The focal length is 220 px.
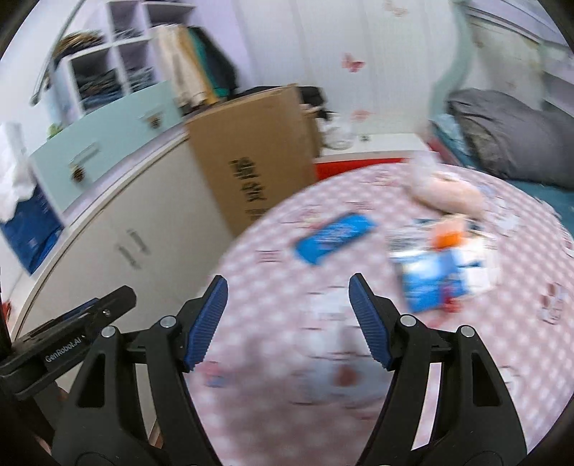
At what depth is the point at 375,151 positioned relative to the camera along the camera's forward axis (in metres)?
1.093

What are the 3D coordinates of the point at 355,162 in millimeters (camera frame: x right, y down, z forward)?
(361, -314, 1132)

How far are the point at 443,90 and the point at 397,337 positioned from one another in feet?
5.004

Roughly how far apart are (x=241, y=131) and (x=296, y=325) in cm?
74.9

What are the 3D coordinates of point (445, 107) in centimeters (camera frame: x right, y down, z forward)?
(99.4, -72.2, 100.3)

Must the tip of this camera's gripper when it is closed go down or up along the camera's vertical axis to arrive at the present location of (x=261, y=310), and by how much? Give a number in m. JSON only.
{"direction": "down", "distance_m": 0.052}

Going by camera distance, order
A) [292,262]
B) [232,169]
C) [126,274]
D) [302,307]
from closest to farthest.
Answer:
[302,307]
[292,262]
[126,274]
[232,169]

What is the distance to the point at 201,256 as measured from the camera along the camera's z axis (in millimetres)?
961

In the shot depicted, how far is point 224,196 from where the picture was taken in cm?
101.6

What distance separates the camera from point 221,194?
3.309 ft

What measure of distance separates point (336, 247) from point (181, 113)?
1.025m

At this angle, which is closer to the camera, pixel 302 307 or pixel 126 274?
pixel 302 307

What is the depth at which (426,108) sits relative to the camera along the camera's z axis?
1.079 meters

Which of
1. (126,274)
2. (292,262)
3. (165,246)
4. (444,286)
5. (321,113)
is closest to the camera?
(444,286)

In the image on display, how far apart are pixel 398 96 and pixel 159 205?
141.5 centimetres

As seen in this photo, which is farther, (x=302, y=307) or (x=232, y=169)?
(x=232, y=169)

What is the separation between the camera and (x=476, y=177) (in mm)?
271

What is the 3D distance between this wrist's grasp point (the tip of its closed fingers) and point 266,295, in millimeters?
101

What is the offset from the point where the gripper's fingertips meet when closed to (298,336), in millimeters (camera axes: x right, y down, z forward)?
(8, 65, 46)

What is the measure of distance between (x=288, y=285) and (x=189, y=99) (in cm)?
102.9

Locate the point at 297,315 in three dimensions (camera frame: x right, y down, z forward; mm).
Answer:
(8, 88, 192)

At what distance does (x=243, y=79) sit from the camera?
1.178 metres

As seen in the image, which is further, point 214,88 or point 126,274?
point 214,88

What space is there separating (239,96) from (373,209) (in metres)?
1.154

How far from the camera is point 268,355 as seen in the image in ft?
0.543

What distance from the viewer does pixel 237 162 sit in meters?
0.873

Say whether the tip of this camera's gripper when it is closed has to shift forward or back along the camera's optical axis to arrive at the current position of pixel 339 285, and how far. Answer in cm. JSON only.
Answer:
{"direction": "forward", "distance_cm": 7.7}
